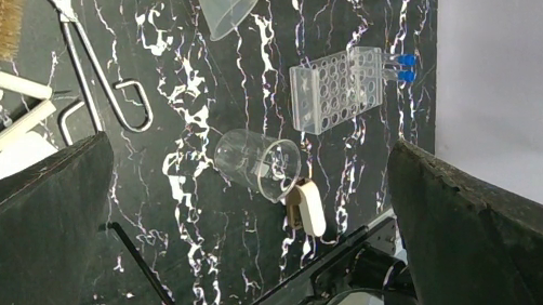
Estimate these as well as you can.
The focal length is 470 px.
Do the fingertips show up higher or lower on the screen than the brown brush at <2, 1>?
Lower.
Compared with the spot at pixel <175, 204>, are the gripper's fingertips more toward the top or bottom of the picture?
Top.
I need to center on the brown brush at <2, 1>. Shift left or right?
Left.
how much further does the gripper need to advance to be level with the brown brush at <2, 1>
15.5 cm.
